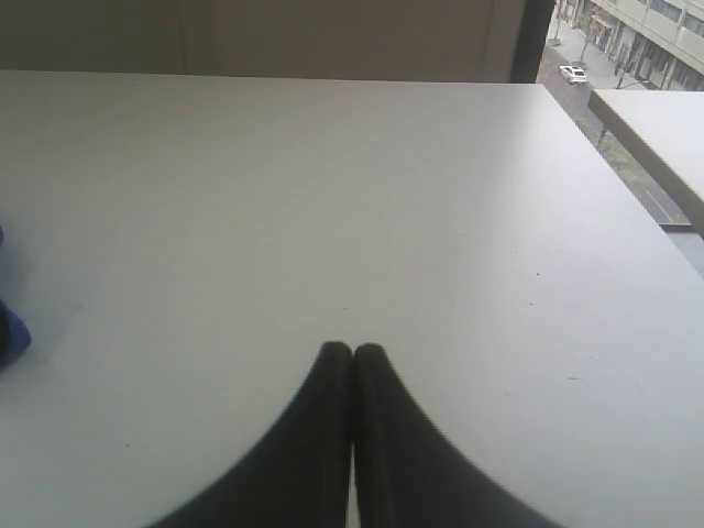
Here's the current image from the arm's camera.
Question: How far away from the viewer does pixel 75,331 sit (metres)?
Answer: 0.336 m

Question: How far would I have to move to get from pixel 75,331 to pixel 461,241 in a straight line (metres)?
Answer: 0.277 m

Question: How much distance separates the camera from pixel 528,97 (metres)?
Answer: 0.681 m

